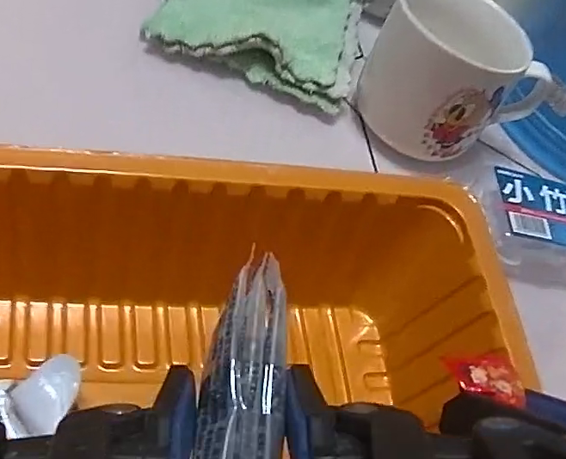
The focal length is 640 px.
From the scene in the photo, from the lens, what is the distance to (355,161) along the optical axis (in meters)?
0.363

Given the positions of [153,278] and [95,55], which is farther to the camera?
[95,55]

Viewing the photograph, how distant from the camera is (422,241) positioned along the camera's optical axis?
0.272m

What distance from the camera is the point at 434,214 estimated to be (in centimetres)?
26.6

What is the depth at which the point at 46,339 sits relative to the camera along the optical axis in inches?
9.57

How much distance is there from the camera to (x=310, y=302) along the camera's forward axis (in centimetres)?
29.0

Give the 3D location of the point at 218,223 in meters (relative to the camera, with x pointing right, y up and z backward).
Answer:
(-0.025, 0.002, -0.246)

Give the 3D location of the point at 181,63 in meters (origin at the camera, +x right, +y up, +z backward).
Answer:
(-0.059, 0.098, -0.366)

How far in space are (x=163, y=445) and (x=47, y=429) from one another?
0.378 feet

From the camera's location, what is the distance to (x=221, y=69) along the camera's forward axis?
0.372 m

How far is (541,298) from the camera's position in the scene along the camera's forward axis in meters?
0.345

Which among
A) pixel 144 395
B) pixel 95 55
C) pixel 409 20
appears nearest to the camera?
pixel 144 395

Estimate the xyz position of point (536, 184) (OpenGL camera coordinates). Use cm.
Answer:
(14.7, 2.6, -35.1)

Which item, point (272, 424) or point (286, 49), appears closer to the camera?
point (272, 424)

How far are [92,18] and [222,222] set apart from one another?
20.0 centimetres

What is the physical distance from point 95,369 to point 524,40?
11.21 inches

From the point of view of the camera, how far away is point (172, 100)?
0.347m

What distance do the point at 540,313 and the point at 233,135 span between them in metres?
0.198

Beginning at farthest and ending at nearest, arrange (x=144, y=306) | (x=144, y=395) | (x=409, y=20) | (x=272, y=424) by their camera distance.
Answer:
1. (x=409, y=20)
2. (x=144, y=306)
3. (x=144, y=395)
4. (x=272, y=424)

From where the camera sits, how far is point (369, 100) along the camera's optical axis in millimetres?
358

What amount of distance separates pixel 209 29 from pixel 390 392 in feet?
0.735

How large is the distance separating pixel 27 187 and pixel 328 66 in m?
0.208

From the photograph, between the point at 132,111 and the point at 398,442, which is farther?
the point at 132,111
